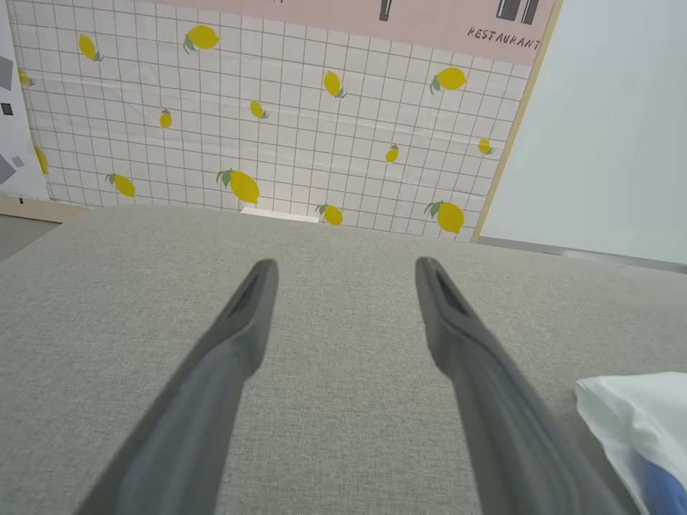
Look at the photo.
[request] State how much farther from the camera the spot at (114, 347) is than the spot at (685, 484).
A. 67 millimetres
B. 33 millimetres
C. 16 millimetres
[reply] A
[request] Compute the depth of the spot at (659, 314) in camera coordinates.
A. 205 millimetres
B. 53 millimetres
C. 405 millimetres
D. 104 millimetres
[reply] C
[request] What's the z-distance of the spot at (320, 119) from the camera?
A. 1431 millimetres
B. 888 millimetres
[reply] B
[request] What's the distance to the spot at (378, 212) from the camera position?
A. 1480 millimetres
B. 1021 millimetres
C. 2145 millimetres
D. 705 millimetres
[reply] B
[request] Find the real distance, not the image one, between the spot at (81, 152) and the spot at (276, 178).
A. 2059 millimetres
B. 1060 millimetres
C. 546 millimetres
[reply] C
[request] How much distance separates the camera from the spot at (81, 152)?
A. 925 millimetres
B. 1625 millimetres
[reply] A
